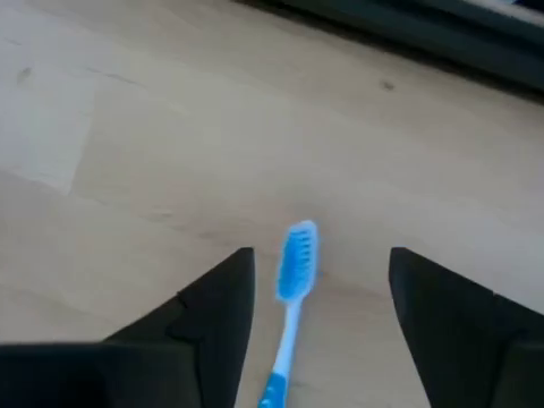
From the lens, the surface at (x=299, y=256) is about 6.1 inches away.
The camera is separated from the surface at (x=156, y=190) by 6.2 inches.
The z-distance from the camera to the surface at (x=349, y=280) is 6.1 inches.
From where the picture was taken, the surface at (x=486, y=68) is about 5.5 inches away.
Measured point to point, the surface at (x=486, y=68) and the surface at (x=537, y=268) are 3.4 inches apart.
